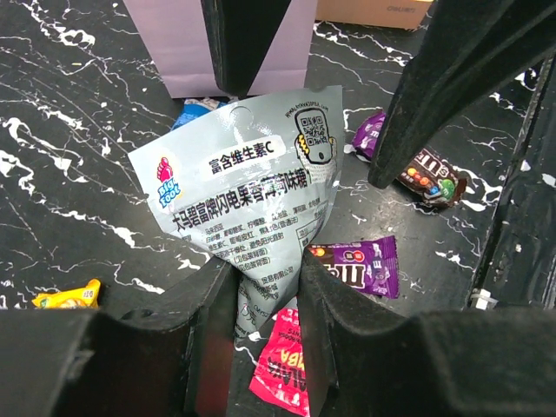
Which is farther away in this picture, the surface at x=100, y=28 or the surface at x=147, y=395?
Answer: the surface at x=100, y=28
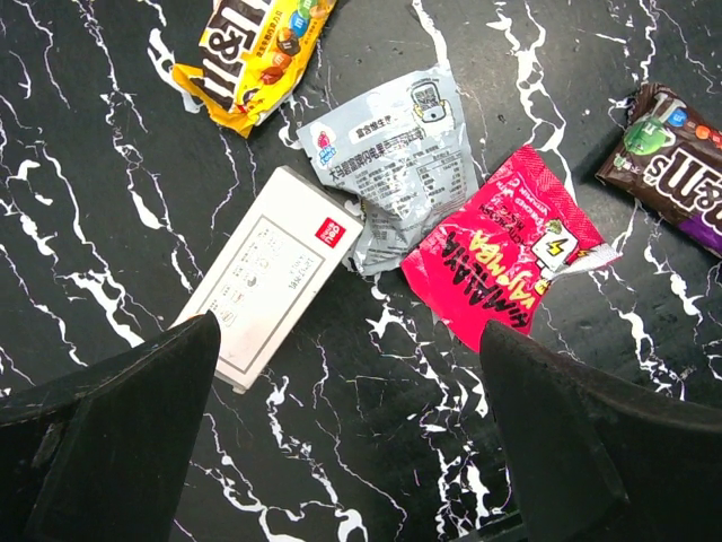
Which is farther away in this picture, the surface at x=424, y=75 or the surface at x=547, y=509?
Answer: the surface at x=424, y=75
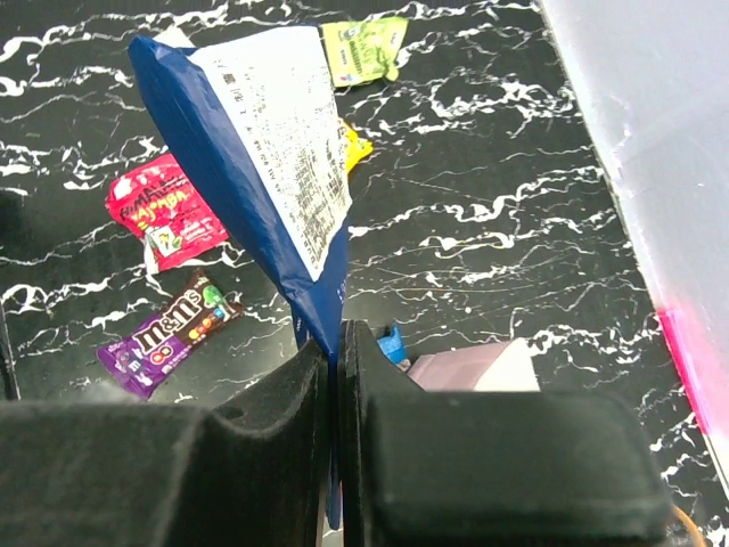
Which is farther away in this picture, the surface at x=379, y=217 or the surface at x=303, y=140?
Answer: the surface at x=379, y=217
